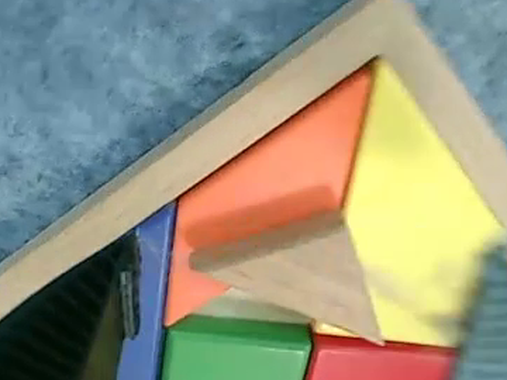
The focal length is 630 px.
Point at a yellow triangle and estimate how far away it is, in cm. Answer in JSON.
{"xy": [418, 220], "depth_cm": 14.2}
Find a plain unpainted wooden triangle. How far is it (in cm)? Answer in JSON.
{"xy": [300, 266], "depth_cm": 14.1}
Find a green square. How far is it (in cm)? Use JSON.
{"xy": [231, 372], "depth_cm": 16.0}
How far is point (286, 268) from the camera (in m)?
0.141
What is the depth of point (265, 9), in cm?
13.2
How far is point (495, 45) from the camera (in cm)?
13.5
